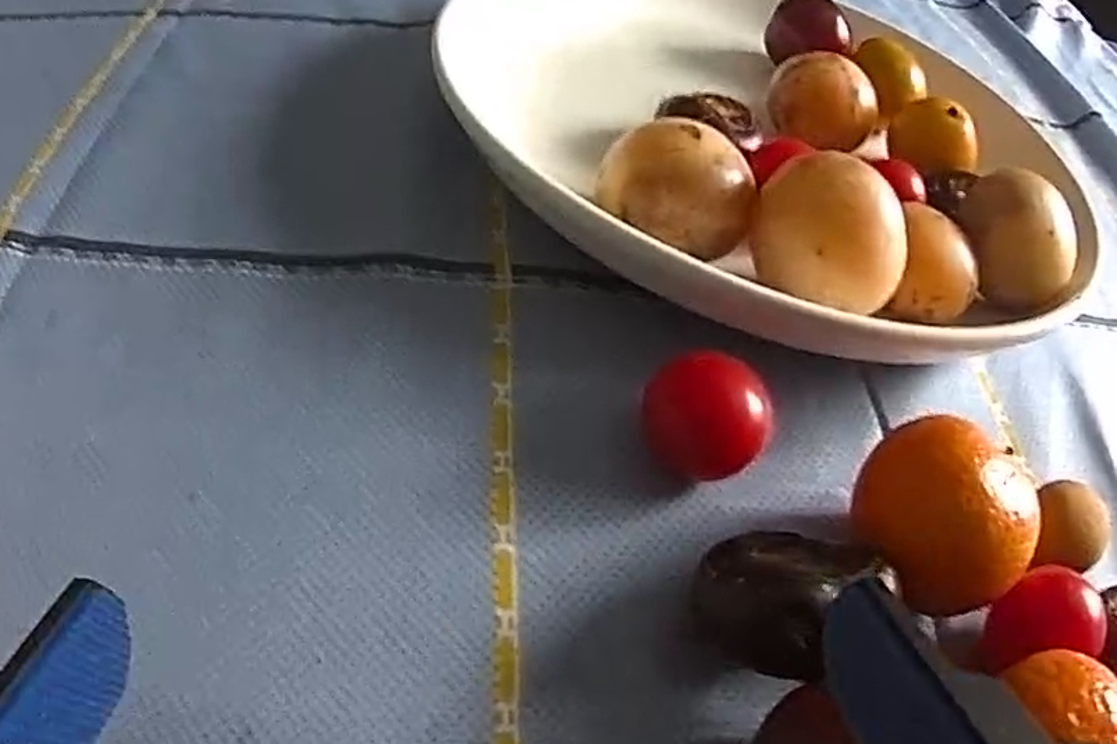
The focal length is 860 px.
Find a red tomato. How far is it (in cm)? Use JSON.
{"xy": [708, 417], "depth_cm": 18.9}
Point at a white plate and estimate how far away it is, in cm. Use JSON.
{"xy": [553, 52], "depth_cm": 32.9}
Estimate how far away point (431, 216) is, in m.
0.266
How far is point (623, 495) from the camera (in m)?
0.200
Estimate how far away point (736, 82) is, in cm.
35.0
